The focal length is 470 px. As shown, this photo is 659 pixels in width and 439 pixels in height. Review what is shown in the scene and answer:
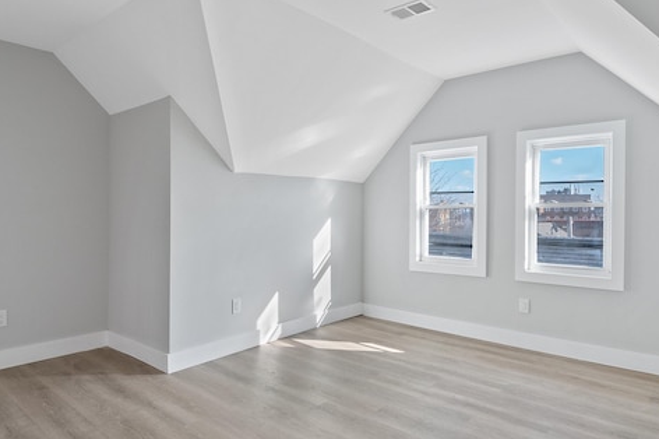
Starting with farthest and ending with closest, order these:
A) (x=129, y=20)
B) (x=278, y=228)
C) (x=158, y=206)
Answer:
(x=278, y=228) → (x=158, y=206) → (x=129, y=20)

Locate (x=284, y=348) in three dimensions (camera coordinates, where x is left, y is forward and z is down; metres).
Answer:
(0.41, 4.26, 1.18)

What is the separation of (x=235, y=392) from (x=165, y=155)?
1878 millimetres

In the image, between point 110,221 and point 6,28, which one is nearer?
point 6,28

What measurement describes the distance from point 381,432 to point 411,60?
301 centimetres

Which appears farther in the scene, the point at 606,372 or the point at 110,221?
the point at 110,221

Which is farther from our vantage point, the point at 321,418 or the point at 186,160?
the point at 186,160

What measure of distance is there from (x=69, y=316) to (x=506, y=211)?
13.3ft

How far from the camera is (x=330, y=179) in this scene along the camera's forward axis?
16.8 feet

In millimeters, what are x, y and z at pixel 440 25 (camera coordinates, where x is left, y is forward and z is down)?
(-798, 3348, -1387)

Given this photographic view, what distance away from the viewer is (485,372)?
359 centimetres

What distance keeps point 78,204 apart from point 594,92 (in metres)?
4.51

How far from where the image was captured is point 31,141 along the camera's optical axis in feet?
12.9

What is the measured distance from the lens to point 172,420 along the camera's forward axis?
9.37ft

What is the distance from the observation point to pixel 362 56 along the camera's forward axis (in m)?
3.76

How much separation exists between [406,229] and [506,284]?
123 centimetres

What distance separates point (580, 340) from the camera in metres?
3.88

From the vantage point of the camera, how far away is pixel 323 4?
3.04 m

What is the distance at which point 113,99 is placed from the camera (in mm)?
4175

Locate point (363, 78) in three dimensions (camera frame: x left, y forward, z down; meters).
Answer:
(-0.29, 4.00, -1.20)

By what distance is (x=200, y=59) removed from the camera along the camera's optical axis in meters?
3.18

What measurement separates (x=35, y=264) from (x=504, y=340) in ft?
13.6

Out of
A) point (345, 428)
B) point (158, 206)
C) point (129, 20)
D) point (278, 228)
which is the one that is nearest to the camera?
point (345, 428)
